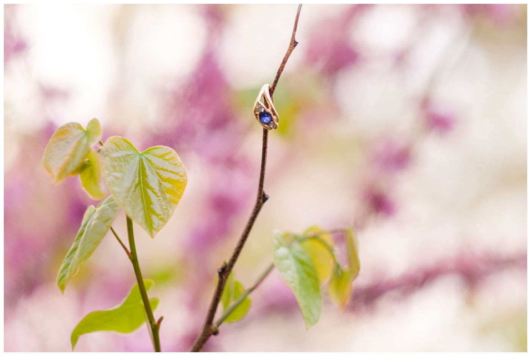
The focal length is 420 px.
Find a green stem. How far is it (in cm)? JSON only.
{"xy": [142, 287], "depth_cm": 19.8}
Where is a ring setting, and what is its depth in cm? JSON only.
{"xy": [265, 109], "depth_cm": 17.9}
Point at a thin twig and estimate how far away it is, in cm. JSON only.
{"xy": [252, 219], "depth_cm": 20.4}
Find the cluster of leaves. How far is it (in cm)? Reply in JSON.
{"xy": [129, 194], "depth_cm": 17.4}
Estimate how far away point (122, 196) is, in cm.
17.0
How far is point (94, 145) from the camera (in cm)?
18.4
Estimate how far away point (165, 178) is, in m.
0.19
